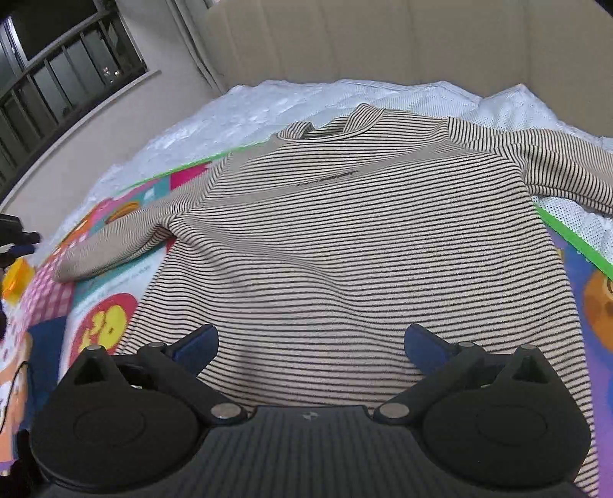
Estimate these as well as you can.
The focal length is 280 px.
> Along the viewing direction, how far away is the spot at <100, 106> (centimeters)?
107.9cm.
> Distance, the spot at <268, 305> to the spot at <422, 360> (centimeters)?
9.3cm.
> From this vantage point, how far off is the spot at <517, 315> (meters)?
0.111m.
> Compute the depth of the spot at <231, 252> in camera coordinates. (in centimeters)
19.9cm.
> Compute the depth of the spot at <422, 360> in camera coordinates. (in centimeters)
10.0cm.
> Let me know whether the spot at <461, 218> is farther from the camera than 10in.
No.
